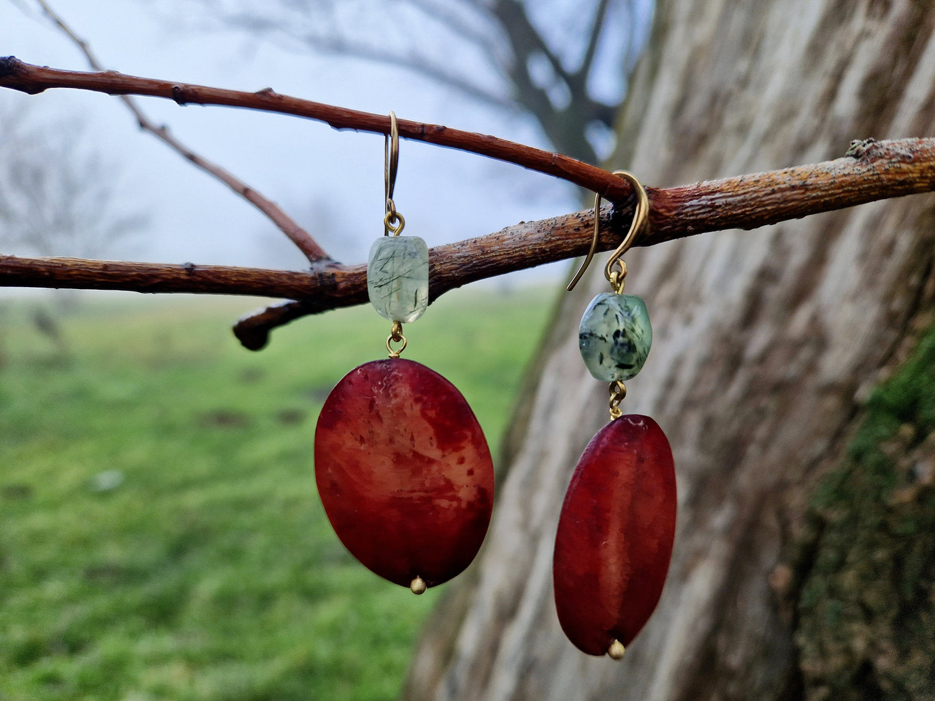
[INFO] the earring at 616,478 depth from viewpoint: 11cm
[INFO] the speckled green stone bead at 615,337_width: 1cm
[INFO] Euclidean distance the earring at 616,478 to the speckled green stone bead at 615,337: 2cm
[INFO] the earring at 616,478 span: 6cm
